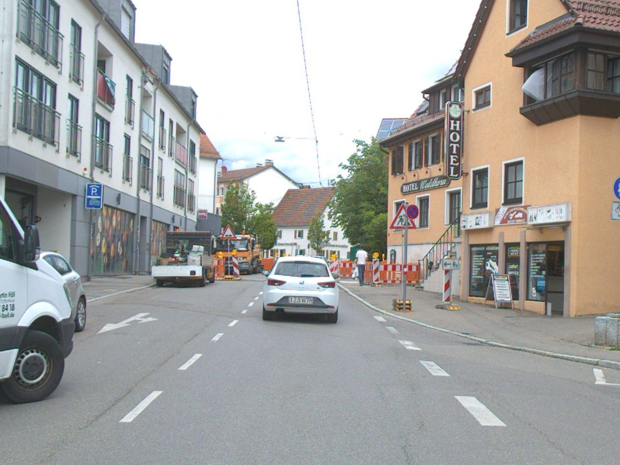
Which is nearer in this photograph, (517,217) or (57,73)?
(517,217)

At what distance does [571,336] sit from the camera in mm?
15690

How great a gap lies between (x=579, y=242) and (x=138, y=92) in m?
26.7

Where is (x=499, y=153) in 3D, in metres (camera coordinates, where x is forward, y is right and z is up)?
(25.62, 6.28, 2.50)

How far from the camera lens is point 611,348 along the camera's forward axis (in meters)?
13.7

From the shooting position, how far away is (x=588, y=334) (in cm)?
1554

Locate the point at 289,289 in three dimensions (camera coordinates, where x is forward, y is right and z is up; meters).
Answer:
(16.85, -0.43, -1.18)

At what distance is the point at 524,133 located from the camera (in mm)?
24261

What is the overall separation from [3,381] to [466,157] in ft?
73.4

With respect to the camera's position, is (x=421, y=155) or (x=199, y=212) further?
(x=199, y=212)

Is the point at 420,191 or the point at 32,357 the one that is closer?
the point at 32,357

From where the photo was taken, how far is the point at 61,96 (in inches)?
1157

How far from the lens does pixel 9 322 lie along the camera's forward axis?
7.25 m

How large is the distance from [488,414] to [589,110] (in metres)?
16.2

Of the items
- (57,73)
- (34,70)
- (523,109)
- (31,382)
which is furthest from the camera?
(57,73)

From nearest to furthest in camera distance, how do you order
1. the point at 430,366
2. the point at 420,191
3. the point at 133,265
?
the point at 430,366 → the point at 420,191 → the point at 133,265

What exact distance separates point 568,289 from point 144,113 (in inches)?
1061

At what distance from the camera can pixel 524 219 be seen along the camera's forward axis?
24018 millimetres

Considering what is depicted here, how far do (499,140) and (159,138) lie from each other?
26.1 meters

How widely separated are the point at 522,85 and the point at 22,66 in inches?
637

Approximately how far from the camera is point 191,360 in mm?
10967

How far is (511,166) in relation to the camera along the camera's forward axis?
24.9 m

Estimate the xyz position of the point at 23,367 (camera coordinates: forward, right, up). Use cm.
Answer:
(769, -279, -126)
